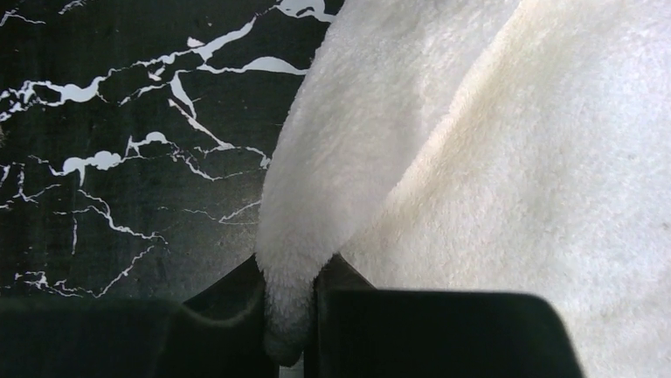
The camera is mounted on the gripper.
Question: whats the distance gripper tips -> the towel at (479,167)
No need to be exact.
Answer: 7 cm

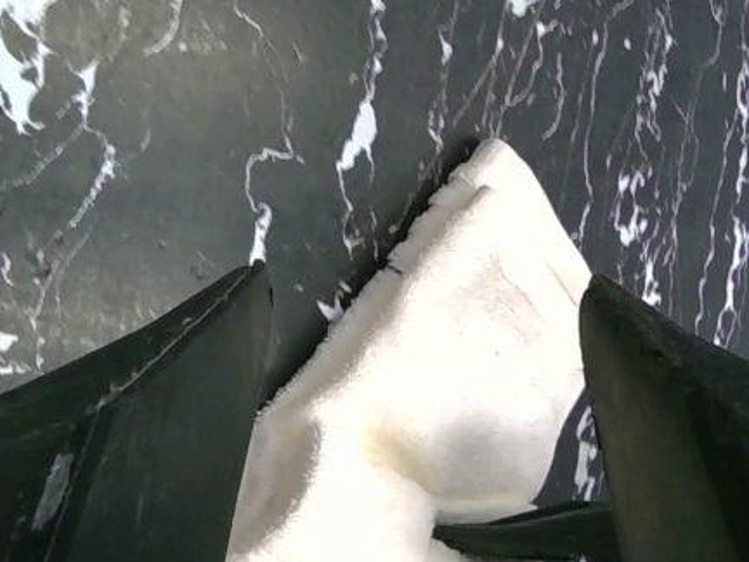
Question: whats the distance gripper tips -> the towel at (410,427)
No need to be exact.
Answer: 17 cm

